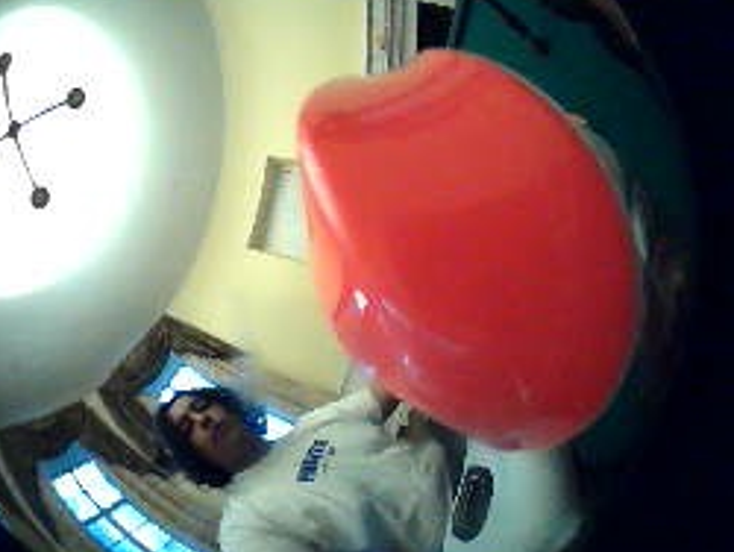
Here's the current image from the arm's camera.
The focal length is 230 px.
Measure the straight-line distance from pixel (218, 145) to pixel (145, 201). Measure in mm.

about 1532 millimeters

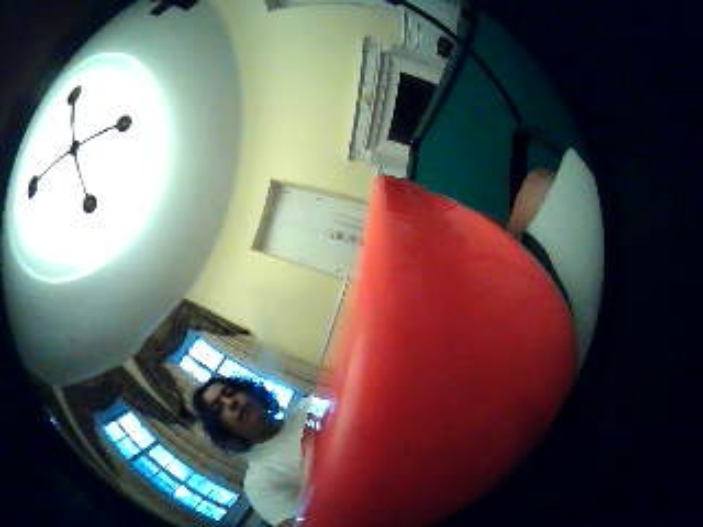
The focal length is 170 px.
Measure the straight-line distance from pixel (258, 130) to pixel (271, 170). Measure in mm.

about 832 millimeters

